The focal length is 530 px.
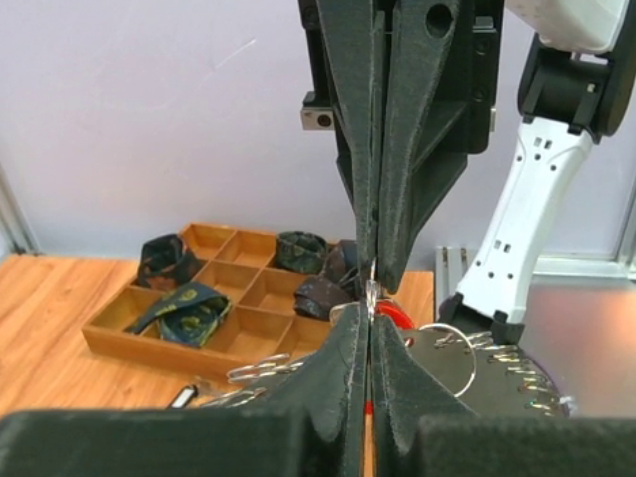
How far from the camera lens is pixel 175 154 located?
847mm

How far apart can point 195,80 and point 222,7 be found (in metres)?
0.11

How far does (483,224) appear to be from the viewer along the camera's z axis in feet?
2.71

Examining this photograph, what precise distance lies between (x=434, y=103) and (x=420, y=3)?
1.68 inches

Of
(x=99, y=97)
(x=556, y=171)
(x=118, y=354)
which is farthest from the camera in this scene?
(x=99, y=97)

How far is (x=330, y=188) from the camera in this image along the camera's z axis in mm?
831

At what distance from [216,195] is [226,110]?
0.14 m

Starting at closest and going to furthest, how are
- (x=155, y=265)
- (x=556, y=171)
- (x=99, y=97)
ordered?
(x=556, y=171)
(x=155, y=265)
(x=99, y=97)

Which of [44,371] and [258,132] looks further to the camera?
[258,132]

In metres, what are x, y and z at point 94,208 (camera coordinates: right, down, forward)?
(-0.373, -0.049, 0.932)

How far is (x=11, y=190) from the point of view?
0.94 metres

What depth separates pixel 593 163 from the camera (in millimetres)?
728

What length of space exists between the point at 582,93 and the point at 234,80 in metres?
0.48

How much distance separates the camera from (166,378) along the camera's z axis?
675 mm

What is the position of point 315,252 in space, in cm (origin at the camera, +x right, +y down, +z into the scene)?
(-0.1, 2.0, 76.3)

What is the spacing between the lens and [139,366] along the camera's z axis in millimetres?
696

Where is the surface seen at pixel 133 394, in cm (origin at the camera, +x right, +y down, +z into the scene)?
(-22.1, 18.9, 65.7)

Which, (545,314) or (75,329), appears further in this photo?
(75,329)

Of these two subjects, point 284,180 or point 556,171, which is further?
point 284,180

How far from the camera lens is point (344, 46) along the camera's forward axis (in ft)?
0.54

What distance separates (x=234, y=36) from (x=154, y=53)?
12.0 cm

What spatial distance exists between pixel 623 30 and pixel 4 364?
2.630 feet

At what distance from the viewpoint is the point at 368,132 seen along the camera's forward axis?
160 mm
